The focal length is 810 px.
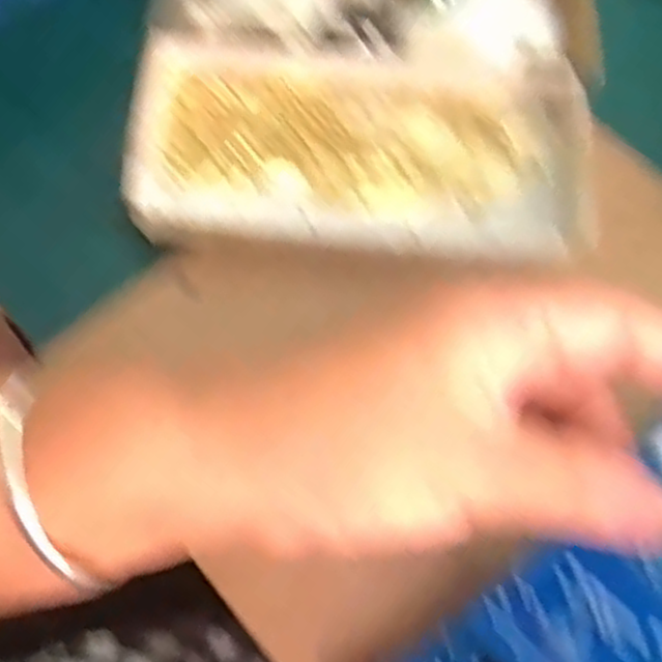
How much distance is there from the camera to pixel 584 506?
0.675 feet

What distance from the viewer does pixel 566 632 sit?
21.3 centimetres

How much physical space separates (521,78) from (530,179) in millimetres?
53

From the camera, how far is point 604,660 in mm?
210

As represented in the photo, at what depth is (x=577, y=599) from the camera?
212 mm

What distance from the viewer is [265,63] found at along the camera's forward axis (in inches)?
14.62

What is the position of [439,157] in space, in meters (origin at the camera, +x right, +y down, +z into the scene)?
(0.048, -0.077, 0.363)

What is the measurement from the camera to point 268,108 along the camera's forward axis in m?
0.366

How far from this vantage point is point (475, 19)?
38.5cm

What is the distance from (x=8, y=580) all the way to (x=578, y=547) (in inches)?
5.87

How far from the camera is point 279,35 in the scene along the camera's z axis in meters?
0.374

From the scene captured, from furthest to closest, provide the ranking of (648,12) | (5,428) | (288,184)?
(648,12) → (288,184) → (5,428)

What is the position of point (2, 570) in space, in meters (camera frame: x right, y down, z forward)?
(-0.087, 0.063, 0.211)

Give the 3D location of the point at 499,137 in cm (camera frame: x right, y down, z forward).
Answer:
(7.4, -8.6, 36.5)

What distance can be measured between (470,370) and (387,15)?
244mm

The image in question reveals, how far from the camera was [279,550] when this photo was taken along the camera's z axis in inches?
8.41

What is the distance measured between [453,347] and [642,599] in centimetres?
7.9

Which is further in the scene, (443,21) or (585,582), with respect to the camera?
(443,21)

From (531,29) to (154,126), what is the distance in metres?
0.179

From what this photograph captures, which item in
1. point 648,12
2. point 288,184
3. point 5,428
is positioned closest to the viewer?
point 5,428

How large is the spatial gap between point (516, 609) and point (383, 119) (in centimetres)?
22.9

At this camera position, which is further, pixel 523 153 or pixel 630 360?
pixel 523 153

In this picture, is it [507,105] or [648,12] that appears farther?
[648,12]
